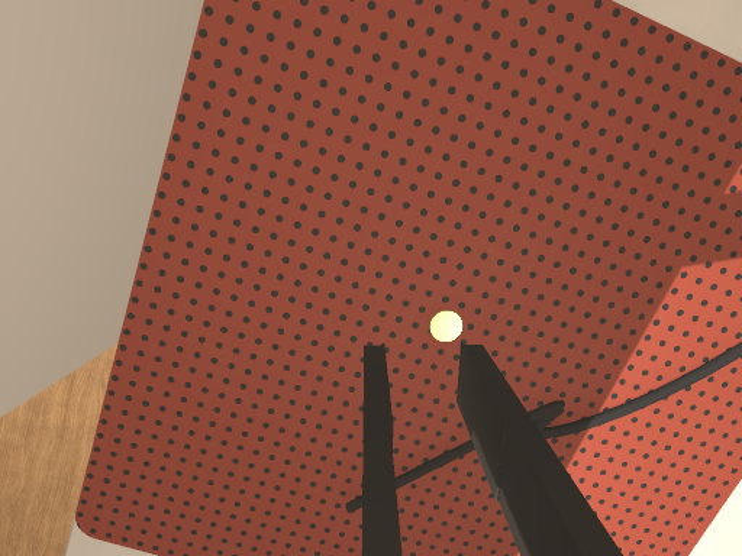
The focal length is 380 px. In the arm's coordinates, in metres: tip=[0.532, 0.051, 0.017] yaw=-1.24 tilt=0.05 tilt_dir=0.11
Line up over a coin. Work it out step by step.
Coin: at (445, 326)
Where the gripper would land: (396, 295)
Error right in the image ≈ 0.030 m
Error up in the image ≈ -0.018 m
Image right, in the arm's axes = (cos(yaw), sin(yaw)) = (cos(-1.24), sin(-1.24)) = (0.325, -0.946)
Image up, in the arm's axes = (-sin(yaw), cos(yaw)) = (0.946, 0.325)
Move = error right · image right + error up · image up = 0.030 · (0.325, -0.946) + (-0.018) · (0.946, 0.325) = (-0.007, -0.034) m
Target = tip + move = (0.532, 0.051) + (-0.007, -0.034) = (0.525, 0.017) m
Length of the move = √((-0.007)² + (-0.034)²) = 0.035 m
Lined up already (within 0.02 m)? 0.035 ≥ 0.02, so no
